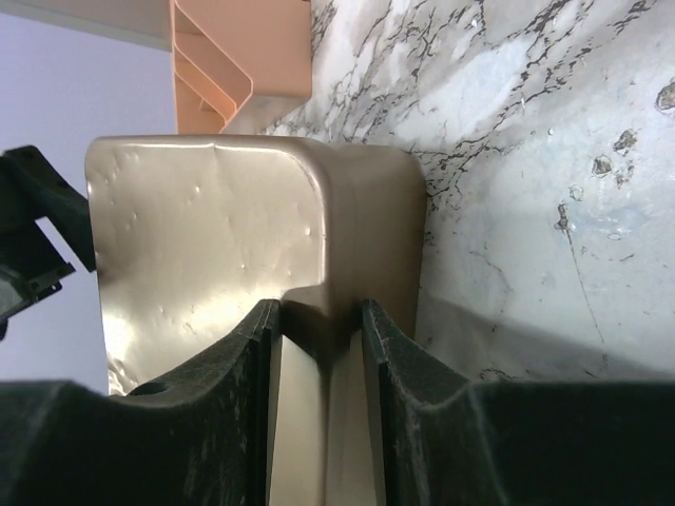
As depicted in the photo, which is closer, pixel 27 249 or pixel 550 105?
pixel 550 105

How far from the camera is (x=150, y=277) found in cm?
20.8

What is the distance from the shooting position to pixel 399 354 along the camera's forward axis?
91mm

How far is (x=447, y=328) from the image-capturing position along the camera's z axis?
16.0cm

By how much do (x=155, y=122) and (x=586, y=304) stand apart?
79.5cm

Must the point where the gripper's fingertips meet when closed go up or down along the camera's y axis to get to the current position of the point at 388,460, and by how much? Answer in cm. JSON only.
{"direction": "down", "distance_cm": 2.4}

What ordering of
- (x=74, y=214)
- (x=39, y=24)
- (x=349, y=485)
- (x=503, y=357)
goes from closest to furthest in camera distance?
(x=503, y=357) < (x=349, y=485) < (x=74, y=214) < (x=39, y=24)

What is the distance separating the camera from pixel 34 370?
0.702m

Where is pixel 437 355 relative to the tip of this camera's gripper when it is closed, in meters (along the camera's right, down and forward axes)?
(0.045, 0.021, 0.018)

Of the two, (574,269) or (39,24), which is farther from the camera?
(39,24)

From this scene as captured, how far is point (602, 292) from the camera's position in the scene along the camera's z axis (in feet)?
0.327

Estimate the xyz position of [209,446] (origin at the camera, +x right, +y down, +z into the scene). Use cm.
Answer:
(-2.2, 3.2, 6.8)

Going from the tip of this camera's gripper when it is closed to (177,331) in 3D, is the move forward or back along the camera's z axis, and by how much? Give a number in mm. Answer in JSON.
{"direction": "forward", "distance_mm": 49}

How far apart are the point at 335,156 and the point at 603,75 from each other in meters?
0.076

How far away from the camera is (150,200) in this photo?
0.194 metres

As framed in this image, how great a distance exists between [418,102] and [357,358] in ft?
0.346

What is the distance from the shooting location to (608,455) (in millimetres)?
29

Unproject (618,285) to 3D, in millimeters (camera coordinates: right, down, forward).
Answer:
(65, 7, 96)

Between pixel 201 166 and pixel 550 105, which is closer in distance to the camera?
pixel 550 105

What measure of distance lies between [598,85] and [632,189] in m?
0.027

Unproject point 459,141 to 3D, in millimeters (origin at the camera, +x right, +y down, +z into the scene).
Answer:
(42, -41, 146)

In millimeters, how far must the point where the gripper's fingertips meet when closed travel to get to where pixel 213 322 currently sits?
56

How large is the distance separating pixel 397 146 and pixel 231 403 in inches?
5.54

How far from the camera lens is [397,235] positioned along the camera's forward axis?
0.514 feet

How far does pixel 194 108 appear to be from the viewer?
0.481 meters

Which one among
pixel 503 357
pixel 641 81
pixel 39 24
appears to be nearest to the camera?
pixel 641 81

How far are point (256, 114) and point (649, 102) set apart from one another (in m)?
0.319
